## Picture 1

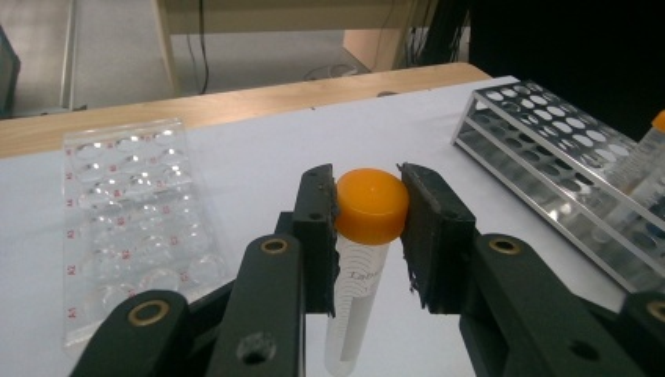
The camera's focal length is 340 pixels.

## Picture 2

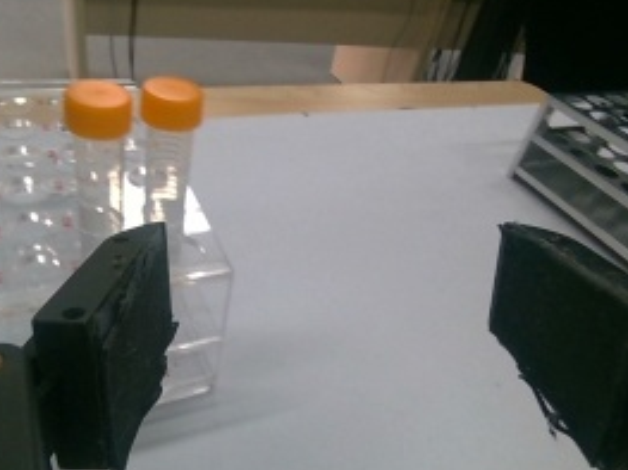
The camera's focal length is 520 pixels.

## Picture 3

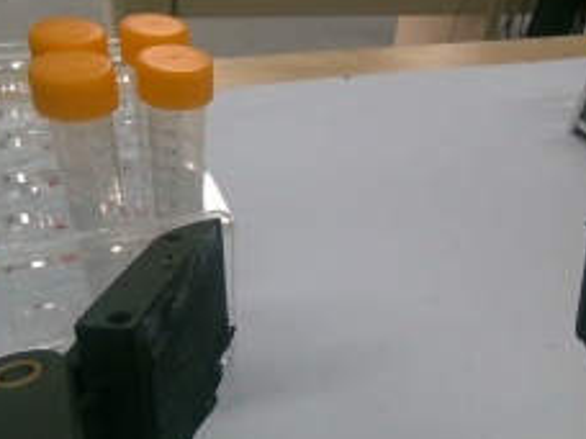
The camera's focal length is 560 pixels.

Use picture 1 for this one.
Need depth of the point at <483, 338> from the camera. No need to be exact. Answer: About 7 cm from the camera.
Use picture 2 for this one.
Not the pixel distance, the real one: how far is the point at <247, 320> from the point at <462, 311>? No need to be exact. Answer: About 12 cm apart.
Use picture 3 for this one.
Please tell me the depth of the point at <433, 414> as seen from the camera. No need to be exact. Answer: I'd say 21 cm.
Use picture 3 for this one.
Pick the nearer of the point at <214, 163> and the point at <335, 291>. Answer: The point at <335, 291> is the nearer one.
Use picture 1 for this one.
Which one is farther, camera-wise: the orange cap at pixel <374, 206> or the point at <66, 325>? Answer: I think the point at <66, 325>.
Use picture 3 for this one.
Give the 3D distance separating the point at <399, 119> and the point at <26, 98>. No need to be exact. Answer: Straight line: 25 cm.
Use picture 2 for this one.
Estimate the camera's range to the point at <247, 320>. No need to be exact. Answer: I'd say 26 cm.
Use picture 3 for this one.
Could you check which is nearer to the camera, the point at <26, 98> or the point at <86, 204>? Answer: Closer: the point at <86, 204>
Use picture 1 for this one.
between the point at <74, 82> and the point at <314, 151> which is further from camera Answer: The point at <74, 82>, by depth.
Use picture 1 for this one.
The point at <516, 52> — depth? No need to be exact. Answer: 123 cm or so.
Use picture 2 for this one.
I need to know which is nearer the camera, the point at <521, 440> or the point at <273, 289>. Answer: I'd say the point at <521, 440>.
